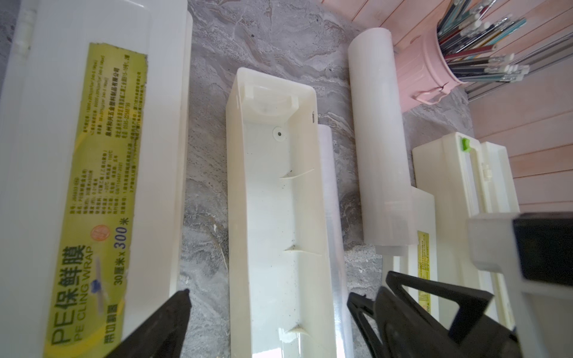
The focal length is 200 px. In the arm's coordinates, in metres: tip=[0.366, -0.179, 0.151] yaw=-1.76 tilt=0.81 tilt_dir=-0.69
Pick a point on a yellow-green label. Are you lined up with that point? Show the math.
Yellow-green label: at (90, 282)
Spot straight below the gripper: (224, 261)
Error right in the image: about -0.084 m
Error up in the image: about 0.005 m, after correcting for the viewing angle (in raw pixels, the point is below the landing spot)
Image right, in the arm's axes = (cos(yaw), sin(yaw)) = (cos(-1.76), sin(-1.76)) = (-0.188, -0.982)
Image up, in the arm's axes = (-sin(yaw), cos(yaw)) = (0.982, -0.188)
Move = error right * image right + error up * image up = -0.084 * (-0.188, -0.982) + 0.005 * (0.982, -0.188) = (0.021, 0.082) m
New position = tip + move = (0.366, -0.179) + (0.021, 0.082) = (0.387, -0.097) m
Length of the move = sqrt(0.021^2 + 0.082^2) = 0.085 m
Lined up (within 0.02 m)? 0.085 >= 0.02, so no
